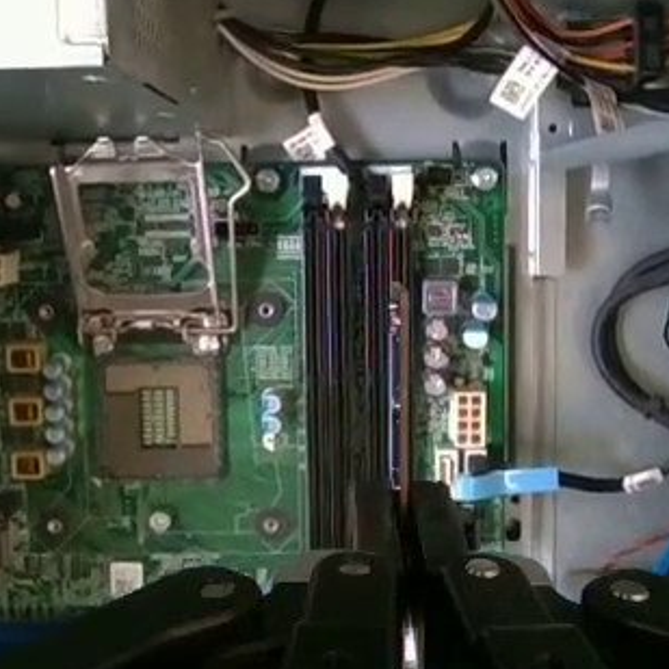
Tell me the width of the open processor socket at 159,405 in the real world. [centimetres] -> About 4.2 cm, judging by the image.
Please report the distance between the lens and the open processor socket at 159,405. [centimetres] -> It's 29.1 cm away.
